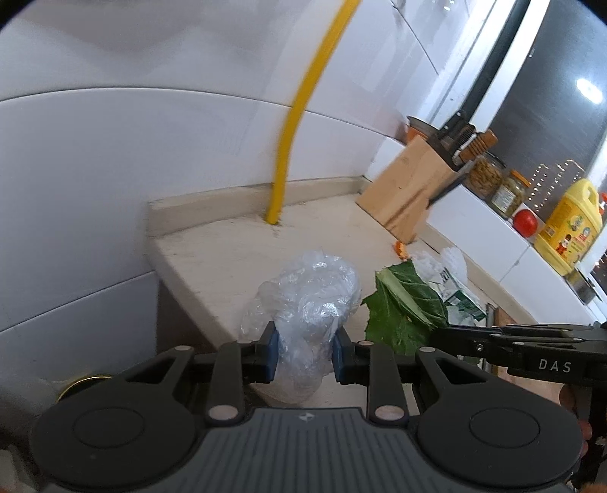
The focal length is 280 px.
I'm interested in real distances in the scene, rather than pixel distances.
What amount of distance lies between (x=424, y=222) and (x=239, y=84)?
19.07 inches

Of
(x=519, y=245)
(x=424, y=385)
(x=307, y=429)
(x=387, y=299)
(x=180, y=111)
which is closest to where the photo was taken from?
(x=307, y=429)

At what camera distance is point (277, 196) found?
0.396 m

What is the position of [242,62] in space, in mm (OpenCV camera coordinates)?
(-65, -209, 235)

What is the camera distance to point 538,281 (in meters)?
0.506

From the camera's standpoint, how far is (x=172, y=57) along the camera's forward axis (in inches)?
7.00

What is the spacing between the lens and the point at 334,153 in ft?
1.686

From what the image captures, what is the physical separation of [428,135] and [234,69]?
0.484 m

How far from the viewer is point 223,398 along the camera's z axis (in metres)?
0.064

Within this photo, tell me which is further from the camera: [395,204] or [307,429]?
[395,204]

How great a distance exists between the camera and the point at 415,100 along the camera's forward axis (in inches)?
24.16

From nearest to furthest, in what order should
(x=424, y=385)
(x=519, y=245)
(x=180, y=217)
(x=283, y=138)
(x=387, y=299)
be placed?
(x=424, y=385), (x=387, y=299), (x=180, y=217), (x=283, y=138), (x=519, y=245)

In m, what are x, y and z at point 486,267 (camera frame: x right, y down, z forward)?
(0.439, 0.009, 0.582)

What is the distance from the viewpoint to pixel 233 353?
9.4cm

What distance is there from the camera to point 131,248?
0.294 metres

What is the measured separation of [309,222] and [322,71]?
0.802ft

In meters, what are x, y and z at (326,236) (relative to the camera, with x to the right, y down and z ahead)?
(0.034, -0.044, 0.456)

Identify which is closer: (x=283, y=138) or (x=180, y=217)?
(x=180, y=217)

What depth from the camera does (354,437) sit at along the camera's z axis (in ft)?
0.166

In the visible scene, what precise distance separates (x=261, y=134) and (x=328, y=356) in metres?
0.303

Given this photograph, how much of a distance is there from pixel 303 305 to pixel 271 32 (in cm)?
28.3

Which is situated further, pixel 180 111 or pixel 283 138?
pixel 283 138

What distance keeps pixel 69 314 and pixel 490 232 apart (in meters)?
0.800
